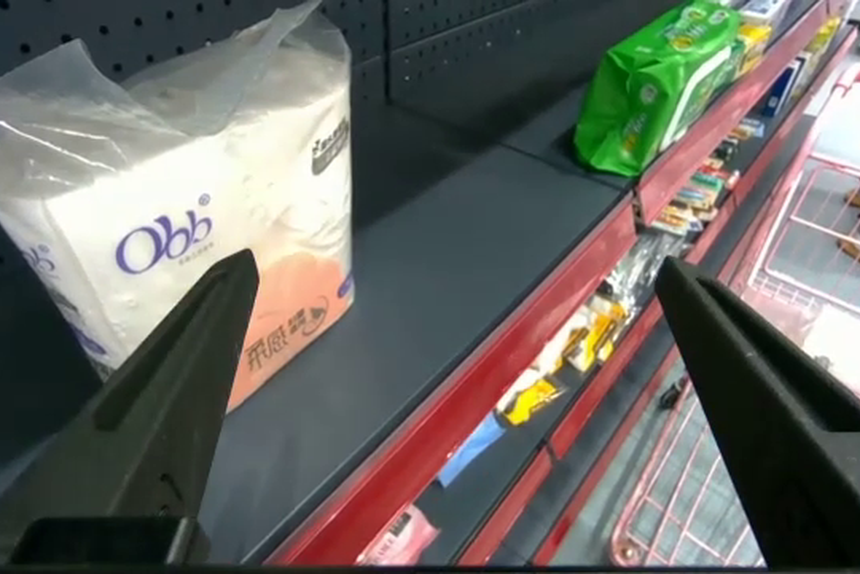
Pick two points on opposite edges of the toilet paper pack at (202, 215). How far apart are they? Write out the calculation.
Actual size ≈ 15.4 cm
Edges: (17, 246), (350, 192)
Apparent size = √((350 − 17)² + (246 − 192)²) = 337 px
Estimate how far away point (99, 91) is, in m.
0.18
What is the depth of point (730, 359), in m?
0.10
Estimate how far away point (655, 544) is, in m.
1.08
